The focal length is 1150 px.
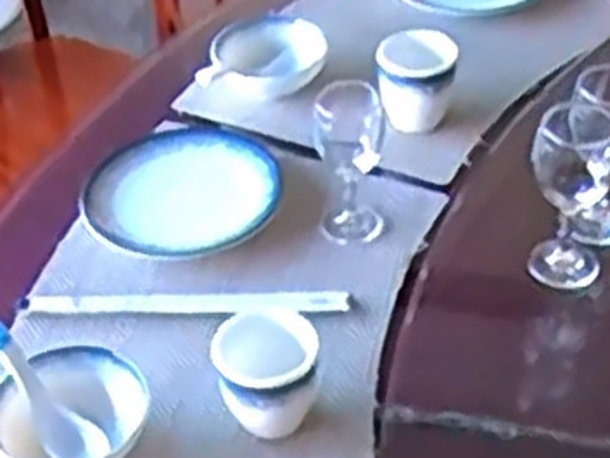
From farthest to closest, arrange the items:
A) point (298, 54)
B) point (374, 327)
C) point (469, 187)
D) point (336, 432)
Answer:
point (298, 54), point (469, 187), point (374, 327), point (336, 432)

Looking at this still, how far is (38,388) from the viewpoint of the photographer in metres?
0.834

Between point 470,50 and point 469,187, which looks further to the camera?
point 470,50

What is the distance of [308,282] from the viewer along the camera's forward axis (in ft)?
3.153

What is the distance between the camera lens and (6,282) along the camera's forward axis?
3.249ft

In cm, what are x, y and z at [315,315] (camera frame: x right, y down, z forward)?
(0.8, 6.8, 91.1)

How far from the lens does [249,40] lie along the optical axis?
118.3cm

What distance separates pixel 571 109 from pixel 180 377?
1.180 feet

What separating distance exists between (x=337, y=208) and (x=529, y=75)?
0.971 ft

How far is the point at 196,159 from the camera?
3.511 feet

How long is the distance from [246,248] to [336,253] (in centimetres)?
7.7

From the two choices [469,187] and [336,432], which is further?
[469,187]

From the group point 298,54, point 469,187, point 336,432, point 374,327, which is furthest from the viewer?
point 298,54

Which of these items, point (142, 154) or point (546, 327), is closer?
point (546, 327)

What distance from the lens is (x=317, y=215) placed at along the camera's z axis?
1.009 meters

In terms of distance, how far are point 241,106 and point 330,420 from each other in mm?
429

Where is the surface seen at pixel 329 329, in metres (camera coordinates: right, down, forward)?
(0.019, 0.078, 0.905)

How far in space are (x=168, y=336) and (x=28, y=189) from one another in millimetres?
242

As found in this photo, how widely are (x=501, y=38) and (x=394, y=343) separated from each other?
0.484m

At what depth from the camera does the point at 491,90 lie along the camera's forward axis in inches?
45.36

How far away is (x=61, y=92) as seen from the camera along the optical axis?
2.046 m

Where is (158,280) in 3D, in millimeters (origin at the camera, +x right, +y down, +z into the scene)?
(-124, 44, 966)

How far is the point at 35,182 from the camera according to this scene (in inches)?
42.35
